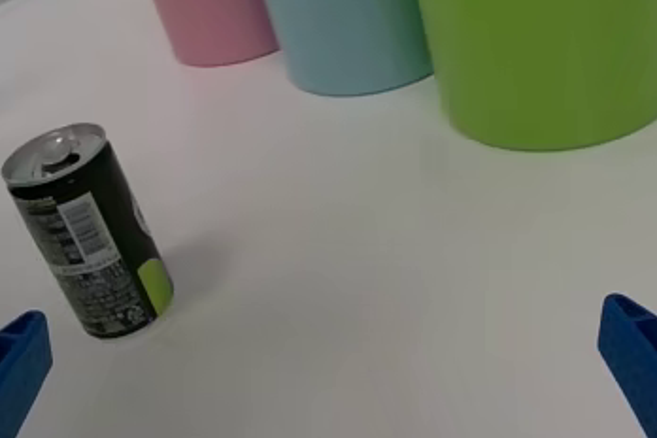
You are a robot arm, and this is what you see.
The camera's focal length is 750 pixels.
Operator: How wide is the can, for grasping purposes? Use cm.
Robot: 5.0cm
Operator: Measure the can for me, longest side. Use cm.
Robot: 11.1cm
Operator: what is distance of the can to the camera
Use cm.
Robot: 34.4cm
